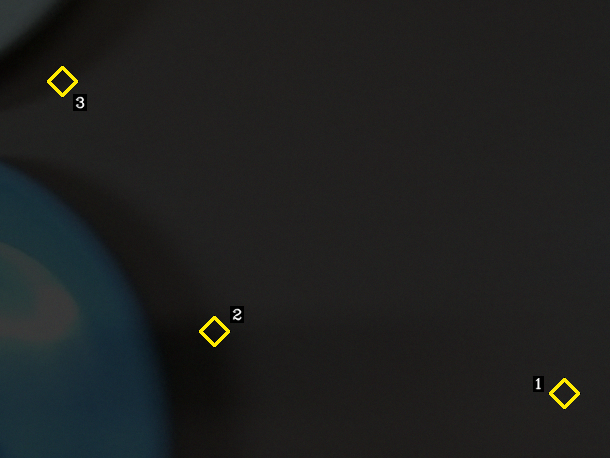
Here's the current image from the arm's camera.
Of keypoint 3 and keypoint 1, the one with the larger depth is keypoint 3.
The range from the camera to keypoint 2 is 25.7 cm.
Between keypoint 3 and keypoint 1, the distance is 20.6 cm.
